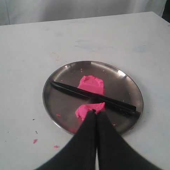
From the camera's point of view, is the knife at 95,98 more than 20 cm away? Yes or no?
Yes.

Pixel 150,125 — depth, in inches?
Roughly 16.8 in.

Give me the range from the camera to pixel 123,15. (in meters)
It's 0.864 m away.

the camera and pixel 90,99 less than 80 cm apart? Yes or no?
Yes.

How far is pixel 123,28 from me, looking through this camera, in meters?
It's roughly 0.765 m from the lens.

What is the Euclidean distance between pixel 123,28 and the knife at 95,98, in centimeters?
About 45.0 cm.

